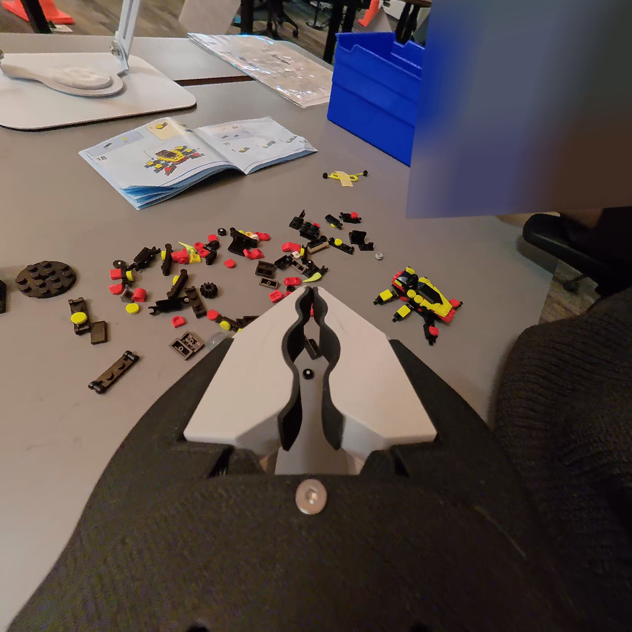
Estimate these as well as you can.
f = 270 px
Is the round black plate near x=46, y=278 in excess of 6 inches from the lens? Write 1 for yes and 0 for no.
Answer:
1
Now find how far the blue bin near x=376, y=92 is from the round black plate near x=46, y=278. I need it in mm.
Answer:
Approximately 459 millimetres.
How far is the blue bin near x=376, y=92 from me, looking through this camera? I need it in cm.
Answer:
Approximately 39.0 centimetres.
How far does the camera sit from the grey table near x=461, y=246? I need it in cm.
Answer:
Approximately 34.4 centimetres.
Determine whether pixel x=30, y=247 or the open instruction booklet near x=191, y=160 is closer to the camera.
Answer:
Pixel x=30, y=247.
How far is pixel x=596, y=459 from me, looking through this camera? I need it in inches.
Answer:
Approximately 6.1 inches.
